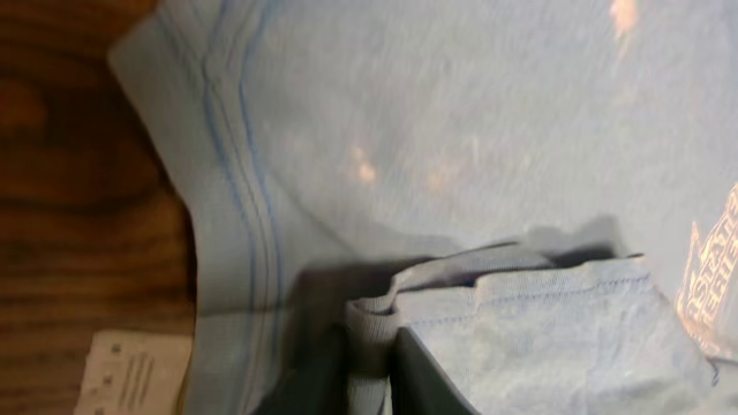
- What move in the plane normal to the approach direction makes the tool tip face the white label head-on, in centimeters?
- 6.3 cm left and 0.9 cm down.
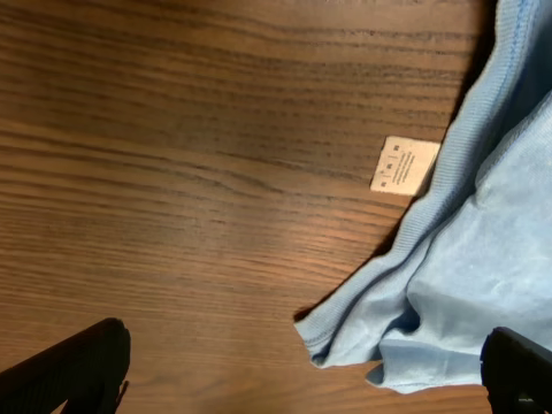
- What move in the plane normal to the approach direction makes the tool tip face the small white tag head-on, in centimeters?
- 4.1 cm right and 1.8 cm up.
